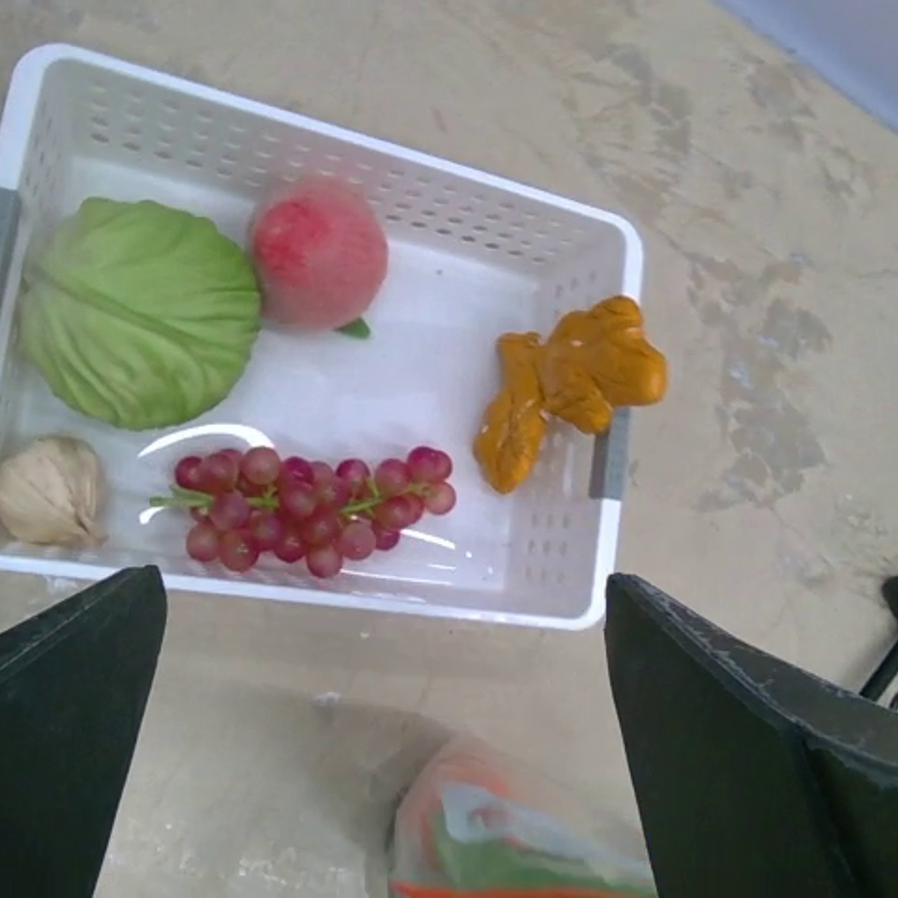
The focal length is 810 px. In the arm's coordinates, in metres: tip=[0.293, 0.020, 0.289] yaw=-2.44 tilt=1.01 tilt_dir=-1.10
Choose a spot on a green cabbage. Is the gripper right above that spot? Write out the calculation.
Green cabbage: at (139, 309)
Spot straight below the gripper: (220, 567)
Gap right in the picture ~ -0.043 m
Gap up in the picture ~ 0.103 m
Picture right, in the arm's axes = (cos(yaw), sin(yaw)) = (cos(-2.44), sin(-2.44)) = (-0.764, -0.645)
Picture up, in the arm's axes = (-sin(yaw), cos(yaw)) = (0.645, -0.764)
Move = gap right * picture right + gap up * picture up = -0.043 * (-0.764, -0.645) + 0.103 * (0.645, -0.764) = (0.099, -0.051) m
Target = tip + move = (0.293, 0.020) + (0.099, -0.051) = (0.392, -0.031) m
Distance to move = sqrt(0.099**2 + (-0.051)**2) = 0.111 m
Lined up (within 0.02 m)? 0.111 >= 0.02, so no
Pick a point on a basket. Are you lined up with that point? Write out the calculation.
Basket: at (507, 257)
Spot straight below the gripper: (220, 567)
Gap right in the picture ~ 0.154 m
Gap up in the picture ~ 0.176 m
Picture right, in the arm's axes = (cos(yaw), sin(yaw)) = (cos(-2.44), sin(-2.44)) = (-0.764, -0.645)
Picture up, in the arm's axes = (-sin(yaw), cos(yaw)) = (0.645, -0.764)
Move = gap right * picture right + gap up * picture up = 0.154 * (-0.764, -0.645) + 0.176 * (0.645, -0.764) = (-0.004, -0.234) m
Target = tip + move = (0.293, 0.020) + (-0.004, -0.234) = (0.289, -0.214) m
Distance to move = sqrt((-0.004)**2 + (-0.234)**2) = 0.234 m
Lined up (within 0.02 m)? 0.234 >= 0.02, so no
